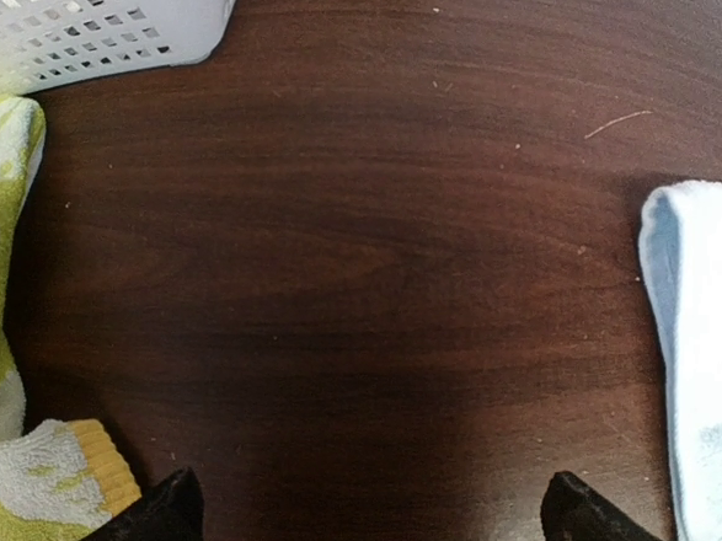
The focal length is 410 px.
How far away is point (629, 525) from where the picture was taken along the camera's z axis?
5.9 cm

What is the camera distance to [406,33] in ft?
0.580

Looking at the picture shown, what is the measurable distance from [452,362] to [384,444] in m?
0.035

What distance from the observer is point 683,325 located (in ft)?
0.413

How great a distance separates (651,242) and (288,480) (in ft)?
0.529

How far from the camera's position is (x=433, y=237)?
14.6cm

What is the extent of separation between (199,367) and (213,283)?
0.030m

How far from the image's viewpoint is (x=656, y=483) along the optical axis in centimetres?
11.8

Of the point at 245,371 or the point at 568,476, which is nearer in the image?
the point at 568,476

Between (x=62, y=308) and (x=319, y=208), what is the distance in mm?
112

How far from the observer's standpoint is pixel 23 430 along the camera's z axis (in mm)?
121

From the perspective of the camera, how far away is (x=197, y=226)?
14.7cm

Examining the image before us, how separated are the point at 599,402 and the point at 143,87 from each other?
23.9cm

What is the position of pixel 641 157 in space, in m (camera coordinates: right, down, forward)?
(0.132, -0.055, 0.160)

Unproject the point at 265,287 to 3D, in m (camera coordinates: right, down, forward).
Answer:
(-0.033, 0.006, 0.140)

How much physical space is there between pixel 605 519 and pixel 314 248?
11.9cm

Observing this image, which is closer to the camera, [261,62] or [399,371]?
[399,371]

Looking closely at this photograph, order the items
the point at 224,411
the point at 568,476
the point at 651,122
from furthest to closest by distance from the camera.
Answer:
the point at 651,122 → the point at 224,411 → the point at 568,476

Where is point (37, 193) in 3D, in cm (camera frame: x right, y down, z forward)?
(-15.2, -3.8, 15.2)

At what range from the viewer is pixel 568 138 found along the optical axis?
0.528 ft

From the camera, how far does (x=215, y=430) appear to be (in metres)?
0.126

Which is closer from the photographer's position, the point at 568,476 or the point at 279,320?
the point at 568,476

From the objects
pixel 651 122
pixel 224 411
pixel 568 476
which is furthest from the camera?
pixel 651 122
